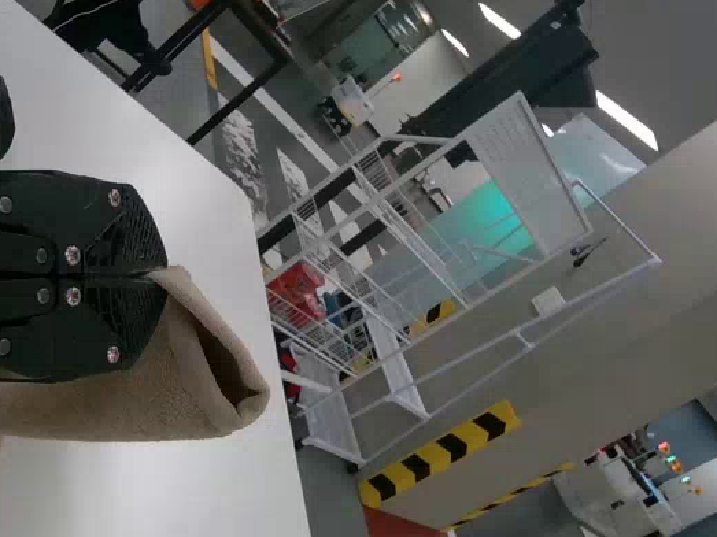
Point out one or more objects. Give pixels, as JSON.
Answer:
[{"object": "towel", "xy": [165, 392]}]

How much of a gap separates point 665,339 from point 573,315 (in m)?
0.352

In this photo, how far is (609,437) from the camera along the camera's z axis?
259.6 centimetres

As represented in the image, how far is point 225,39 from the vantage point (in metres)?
5.851

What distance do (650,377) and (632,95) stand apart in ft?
10.289

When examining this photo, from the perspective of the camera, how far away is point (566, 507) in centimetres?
598.2

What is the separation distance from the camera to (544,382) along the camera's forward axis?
2.194 metres

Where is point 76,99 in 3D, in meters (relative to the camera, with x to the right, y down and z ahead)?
(-0.434, -0.261, 0.818)

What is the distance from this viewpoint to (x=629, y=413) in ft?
8.117

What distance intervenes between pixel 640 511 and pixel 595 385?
653.8cm

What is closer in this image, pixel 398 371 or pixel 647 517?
pixel 398 371

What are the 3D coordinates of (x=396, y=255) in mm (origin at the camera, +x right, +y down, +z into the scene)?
(213, -72, 3041)

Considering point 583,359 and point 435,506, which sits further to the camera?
point 435,506

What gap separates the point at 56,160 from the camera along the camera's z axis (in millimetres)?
686

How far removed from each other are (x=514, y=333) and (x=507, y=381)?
329mm

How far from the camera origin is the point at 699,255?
2079mm

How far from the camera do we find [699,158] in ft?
7.484

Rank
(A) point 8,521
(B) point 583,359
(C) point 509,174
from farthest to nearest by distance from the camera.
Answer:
1. (B) point 583,359
2. (C) point 509,174
3. (A) point 8,521
